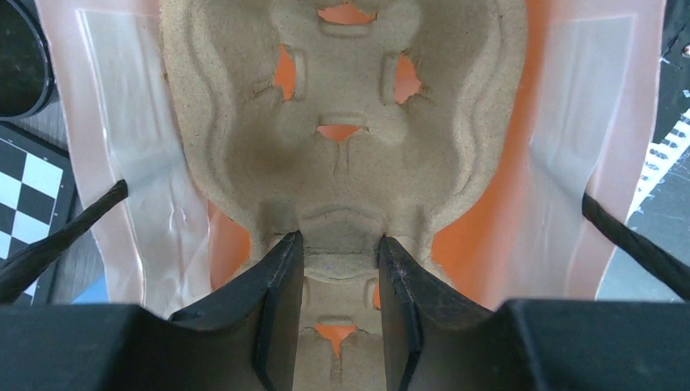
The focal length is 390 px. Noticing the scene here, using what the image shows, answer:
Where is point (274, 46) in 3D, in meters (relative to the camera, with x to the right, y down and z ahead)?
(-0.025, -0.053, 0.136)

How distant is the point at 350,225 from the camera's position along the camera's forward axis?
5.54 inches

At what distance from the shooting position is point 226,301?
79 millimetres

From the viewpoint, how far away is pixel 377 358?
17.1 cm

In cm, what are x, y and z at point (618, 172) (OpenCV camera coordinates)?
(5.8, -0.5, 8.1)

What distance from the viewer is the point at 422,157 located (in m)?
0.145

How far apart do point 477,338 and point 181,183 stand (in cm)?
10.8

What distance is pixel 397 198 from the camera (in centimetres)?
14.5

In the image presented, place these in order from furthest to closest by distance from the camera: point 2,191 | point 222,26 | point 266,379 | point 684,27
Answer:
point 2,191 → point 684,27 → point 222,26 → point 266,379

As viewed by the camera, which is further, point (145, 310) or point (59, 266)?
point (59, 266)

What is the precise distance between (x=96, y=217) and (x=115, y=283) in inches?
1.05

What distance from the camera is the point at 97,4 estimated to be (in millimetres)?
86

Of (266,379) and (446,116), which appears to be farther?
(446,116)

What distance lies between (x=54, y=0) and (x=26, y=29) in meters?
0.311

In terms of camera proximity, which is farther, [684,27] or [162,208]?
[684,27]

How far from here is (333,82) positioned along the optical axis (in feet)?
0.491

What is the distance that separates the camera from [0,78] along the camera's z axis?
0.292 m

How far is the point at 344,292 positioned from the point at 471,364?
11.4 cm

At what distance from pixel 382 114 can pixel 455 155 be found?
0.121 ft

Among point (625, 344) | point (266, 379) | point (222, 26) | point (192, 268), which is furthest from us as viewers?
point (192, 268)

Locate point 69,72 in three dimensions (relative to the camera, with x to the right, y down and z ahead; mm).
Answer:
(-61, -27, 85)

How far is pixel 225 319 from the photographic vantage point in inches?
2.60

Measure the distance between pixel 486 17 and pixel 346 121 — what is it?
65 millimetres
